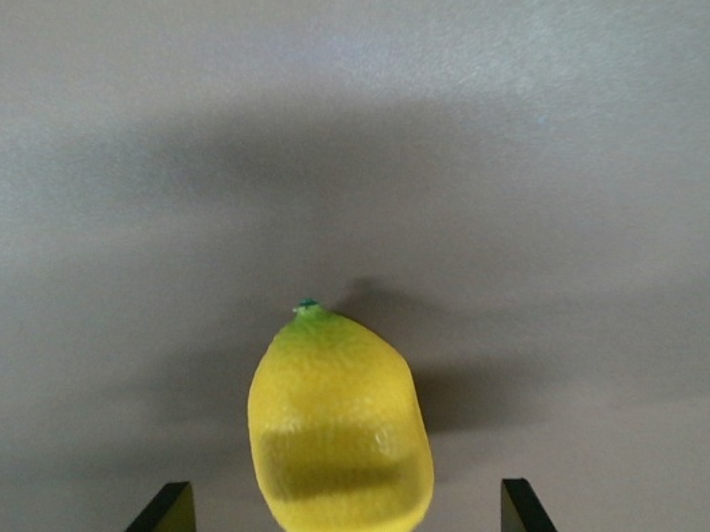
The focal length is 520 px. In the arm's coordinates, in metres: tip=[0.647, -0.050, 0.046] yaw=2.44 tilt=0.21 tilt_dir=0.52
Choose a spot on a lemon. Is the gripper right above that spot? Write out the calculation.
Lemon: at (342, 459)
Spot straight below the gripper: (350, 480)
Offset right in the picture: about -0.002 m
Offset up in the picture: about 0.007 m
Picture right, in the arm's axes = (cos(yaw), sin(yaw)) = (cos(2.44), sin(2.44)) = (-0.764, 0.645)
Picture up, in the arm's axes = (-sin(yaw), cos(yaw)) = (-0.645, -0.764)
Move = offset right * picture right + offset up * picture up = -0.002 * (-0.764, 0.645) + 0.007 * (-0.645, -0.764) = (-0.003, -0.007) m
New position = tip + move = (0.647, -0.050) + (-0.003, -0.007) = (0.644, -0.057) m
Distance to move = sqrt((-0.003)^2 + (-0.007)^2) = 0.008 m
Lined up (within 0.02 m)? 0.008 < 0.02, so yes
